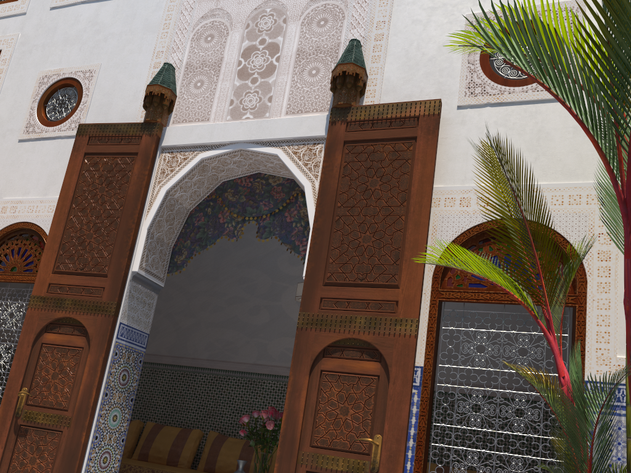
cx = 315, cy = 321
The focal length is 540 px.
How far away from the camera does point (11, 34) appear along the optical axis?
405cm

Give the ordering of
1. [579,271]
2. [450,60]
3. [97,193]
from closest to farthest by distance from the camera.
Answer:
[579,271] < [450,60] < [97,193]

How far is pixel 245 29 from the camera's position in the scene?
10.8 feet

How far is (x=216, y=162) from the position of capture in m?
3.18

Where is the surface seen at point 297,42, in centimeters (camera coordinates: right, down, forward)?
(-10, -163, 314)

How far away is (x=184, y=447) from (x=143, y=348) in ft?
6.71

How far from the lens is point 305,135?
2.93 m

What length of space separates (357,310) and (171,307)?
3663 mm

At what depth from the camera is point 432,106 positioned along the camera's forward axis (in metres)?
2.67

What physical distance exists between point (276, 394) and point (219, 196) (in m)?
2.26

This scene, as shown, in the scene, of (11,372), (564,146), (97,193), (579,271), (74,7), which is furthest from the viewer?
(74,7)

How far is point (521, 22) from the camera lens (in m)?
1.39

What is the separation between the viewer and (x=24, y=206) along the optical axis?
11.5 ft

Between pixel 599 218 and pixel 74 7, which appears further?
pixel 74 7

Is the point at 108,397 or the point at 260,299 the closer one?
the point at 108,397

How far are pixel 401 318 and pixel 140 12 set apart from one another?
2890 mm

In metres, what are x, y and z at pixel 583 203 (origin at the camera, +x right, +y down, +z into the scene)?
(1.18, -0.52, 2.37)

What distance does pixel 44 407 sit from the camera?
2.93 metres

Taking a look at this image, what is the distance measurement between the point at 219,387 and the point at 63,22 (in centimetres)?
326

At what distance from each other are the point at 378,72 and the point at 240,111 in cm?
82

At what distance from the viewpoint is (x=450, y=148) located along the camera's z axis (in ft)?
8.71

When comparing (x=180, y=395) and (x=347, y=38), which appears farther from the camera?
(x=180, y=395)

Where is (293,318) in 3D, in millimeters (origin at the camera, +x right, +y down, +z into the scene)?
(-219, -29, 5249)
